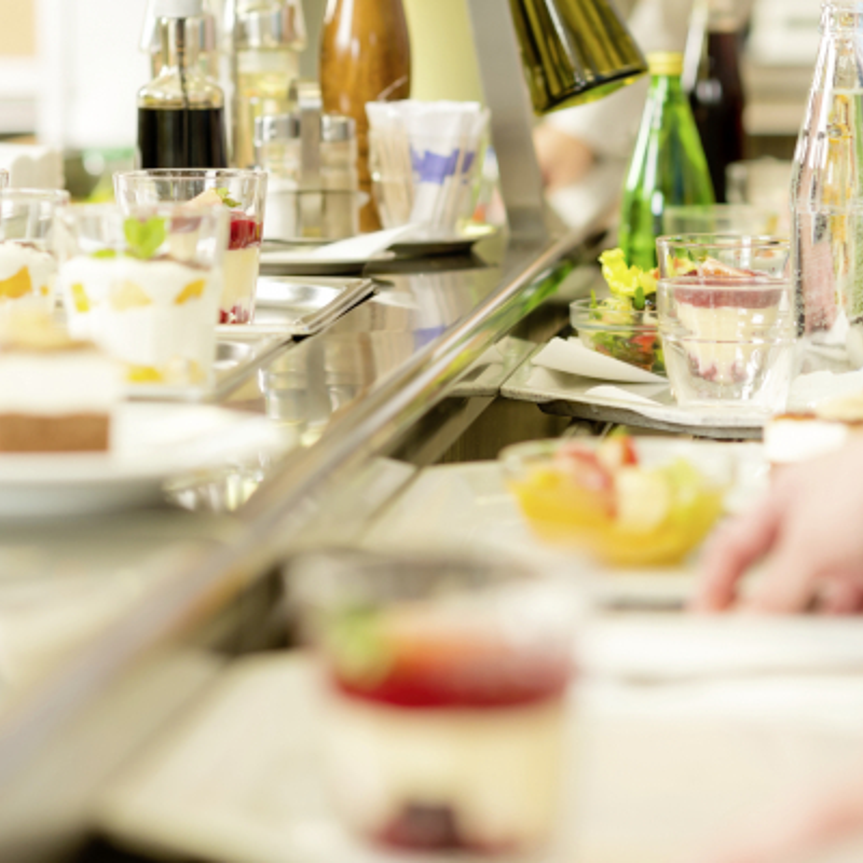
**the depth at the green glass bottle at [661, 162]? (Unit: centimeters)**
Maybe 215.7 cm.

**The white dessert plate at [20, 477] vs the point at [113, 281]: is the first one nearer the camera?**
Yes.

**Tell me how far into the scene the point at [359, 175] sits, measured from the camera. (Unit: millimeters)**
It's 2029 mm away.

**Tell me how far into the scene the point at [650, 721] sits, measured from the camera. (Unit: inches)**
Roughly 39.7 in from the viewpoint.

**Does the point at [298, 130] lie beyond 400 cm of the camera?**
No.

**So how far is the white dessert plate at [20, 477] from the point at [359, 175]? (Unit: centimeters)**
About 99.8 cm.

